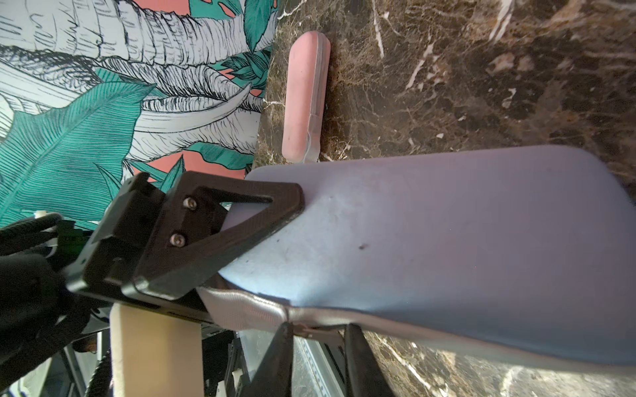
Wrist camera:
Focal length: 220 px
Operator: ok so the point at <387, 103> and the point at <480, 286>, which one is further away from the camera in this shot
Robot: point at <387, 103>
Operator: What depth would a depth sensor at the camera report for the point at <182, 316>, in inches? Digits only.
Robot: 5.2
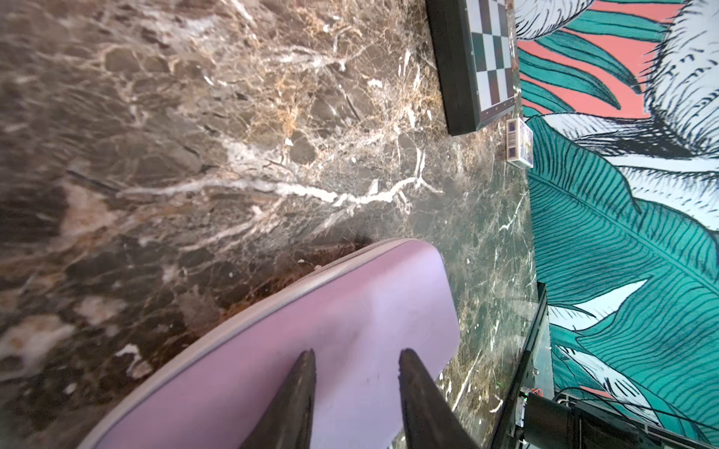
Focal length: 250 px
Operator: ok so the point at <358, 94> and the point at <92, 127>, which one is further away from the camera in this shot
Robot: point at <358, 94>
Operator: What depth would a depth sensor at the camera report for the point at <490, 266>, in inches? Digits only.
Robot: 13.4
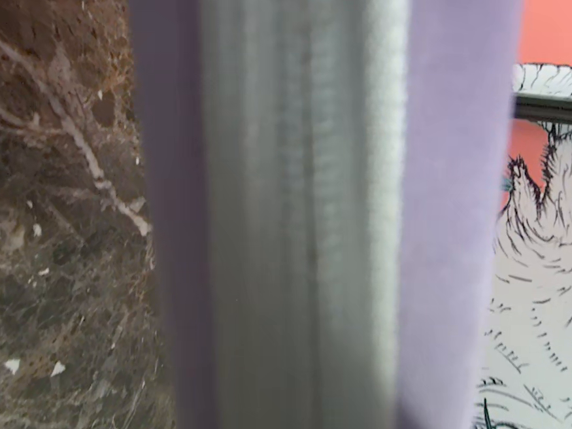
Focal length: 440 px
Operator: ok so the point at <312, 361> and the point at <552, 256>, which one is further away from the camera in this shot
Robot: point at <552, 256>
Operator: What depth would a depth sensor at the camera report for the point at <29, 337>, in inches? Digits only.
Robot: 8.4
